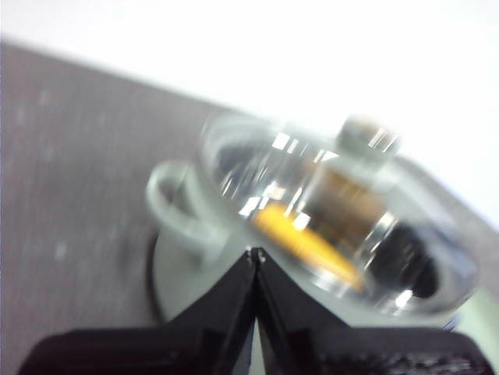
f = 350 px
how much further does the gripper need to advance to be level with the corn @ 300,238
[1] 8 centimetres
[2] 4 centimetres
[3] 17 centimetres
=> [3]
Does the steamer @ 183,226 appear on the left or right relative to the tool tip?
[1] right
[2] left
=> [2]
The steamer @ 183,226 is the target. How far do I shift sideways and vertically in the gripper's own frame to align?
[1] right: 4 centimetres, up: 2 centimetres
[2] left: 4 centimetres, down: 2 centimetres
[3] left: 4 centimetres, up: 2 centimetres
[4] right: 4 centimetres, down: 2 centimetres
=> [2]
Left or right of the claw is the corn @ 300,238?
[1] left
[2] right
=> [2]
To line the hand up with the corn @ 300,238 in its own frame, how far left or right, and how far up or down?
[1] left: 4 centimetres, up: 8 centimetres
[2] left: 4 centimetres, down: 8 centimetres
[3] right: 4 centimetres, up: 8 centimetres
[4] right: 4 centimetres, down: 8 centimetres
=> [4]
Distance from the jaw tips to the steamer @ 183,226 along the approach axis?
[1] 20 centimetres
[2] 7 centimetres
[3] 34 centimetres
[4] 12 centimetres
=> [2]
